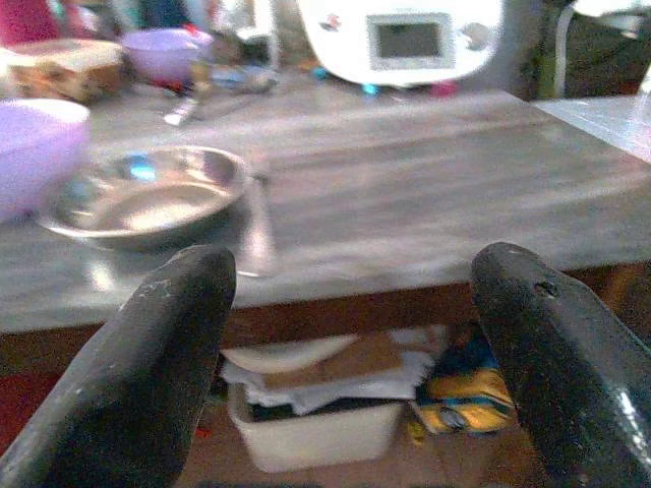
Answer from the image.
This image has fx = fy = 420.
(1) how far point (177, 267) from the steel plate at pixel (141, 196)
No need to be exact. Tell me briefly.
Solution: Around 28cm.
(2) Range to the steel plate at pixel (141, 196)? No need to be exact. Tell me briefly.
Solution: 33cm from the camera.
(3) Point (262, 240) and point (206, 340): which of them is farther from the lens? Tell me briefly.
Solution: It's point (262, 240).
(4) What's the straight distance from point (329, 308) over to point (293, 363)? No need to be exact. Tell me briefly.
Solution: Just about 49cm.
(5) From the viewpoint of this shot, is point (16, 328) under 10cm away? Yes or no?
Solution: No
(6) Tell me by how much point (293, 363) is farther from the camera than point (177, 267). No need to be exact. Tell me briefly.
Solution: Around 64cm, I think.
